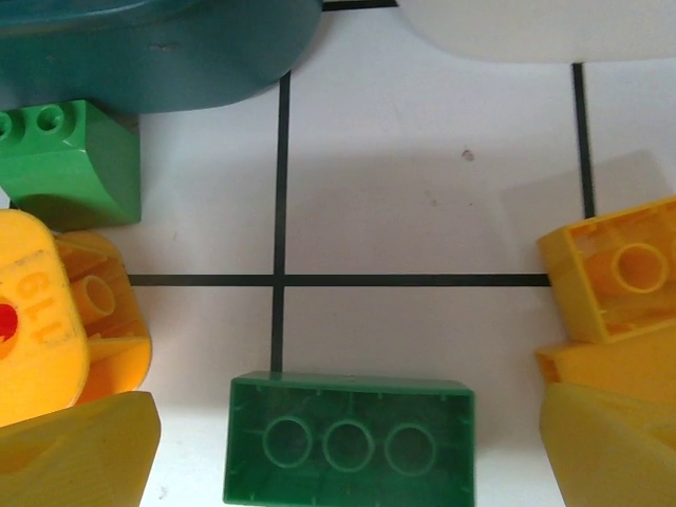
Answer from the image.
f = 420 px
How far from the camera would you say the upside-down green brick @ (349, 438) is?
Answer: 11.0cm.
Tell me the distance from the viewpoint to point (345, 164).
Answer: 14.1cm.
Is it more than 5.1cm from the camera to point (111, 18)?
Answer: Yes.
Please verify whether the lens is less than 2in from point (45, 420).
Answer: No.
